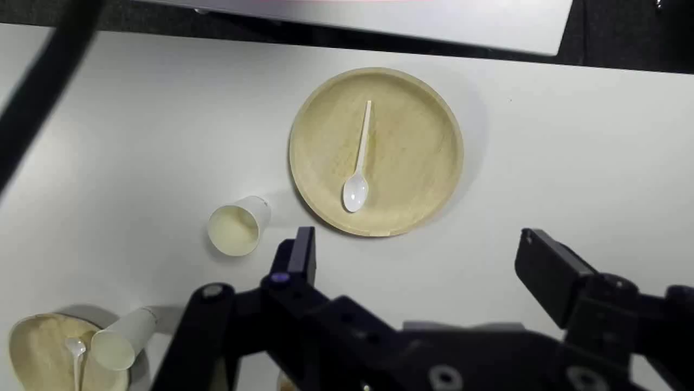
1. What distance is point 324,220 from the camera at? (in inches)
Point 324,220 sits about 24in away.
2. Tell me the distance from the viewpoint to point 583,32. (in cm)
Its depth is about 122cm.
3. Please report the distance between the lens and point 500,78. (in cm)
Around 51cm.
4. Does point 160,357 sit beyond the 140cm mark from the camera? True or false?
False.
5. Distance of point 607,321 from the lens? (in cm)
9cm, roughly.
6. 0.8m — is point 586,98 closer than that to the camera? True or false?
True.
